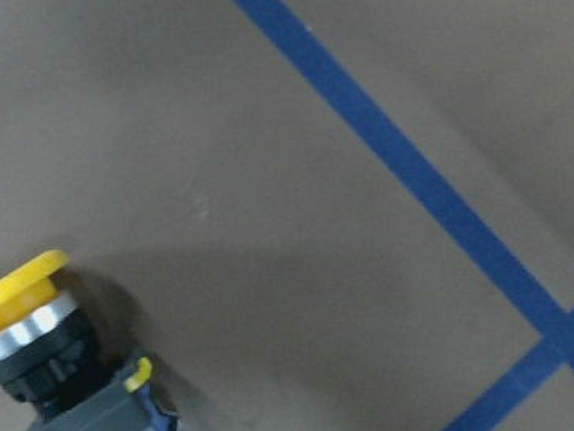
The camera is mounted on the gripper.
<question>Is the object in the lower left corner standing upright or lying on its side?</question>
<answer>It is lying on its side.</answer>
<question>Is pixel (91, 409) less than 10in away from where the picture was taken? Write 1 for yes and 0 for no.</question>
<answer>1</answer>
<question>Check which of the table at (423, 46) and the yellow button at (64, 403) is farther from the camera.</question>
<answer>The table.</answer>
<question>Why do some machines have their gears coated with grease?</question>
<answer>Grease cuts friction between the gear teeth, so they wear more slowly and run more smoothly.</answer>
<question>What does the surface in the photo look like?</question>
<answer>Plain, greyish-brown and flat</answer>
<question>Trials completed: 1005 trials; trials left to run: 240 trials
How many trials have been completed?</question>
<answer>1005 trials have been completed.</answer>
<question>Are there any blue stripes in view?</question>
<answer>Yes, there are blue stripes running across the surface.</answer>
